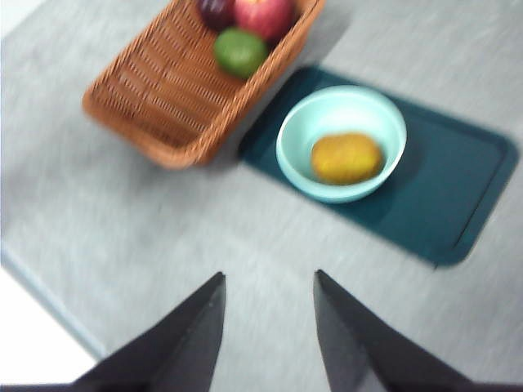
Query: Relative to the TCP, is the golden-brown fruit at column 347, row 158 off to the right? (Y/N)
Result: Y
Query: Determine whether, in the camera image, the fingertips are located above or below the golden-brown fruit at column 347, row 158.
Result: below
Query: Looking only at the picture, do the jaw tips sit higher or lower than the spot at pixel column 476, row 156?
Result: lower
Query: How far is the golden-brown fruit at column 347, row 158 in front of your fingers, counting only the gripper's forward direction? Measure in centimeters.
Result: 24.1
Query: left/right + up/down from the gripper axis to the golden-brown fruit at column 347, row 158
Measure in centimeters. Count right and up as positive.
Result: 7.7, -2.3
